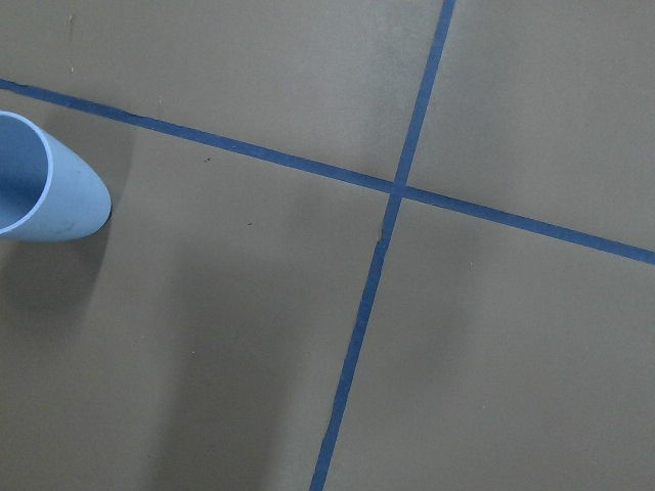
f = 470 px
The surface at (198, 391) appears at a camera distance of 0.378m.
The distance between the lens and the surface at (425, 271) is 0.385m.
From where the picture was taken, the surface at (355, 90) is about 0.401m away.
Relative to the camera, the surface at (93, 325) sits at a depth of 0.383m.
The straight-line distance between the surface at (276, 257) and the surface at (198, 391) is 0.124m.
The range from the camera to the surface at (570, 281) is 0.382m.
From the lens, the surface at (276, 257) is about 0.388m away.
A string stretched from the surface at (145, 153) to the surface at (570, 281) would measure 0.365m.
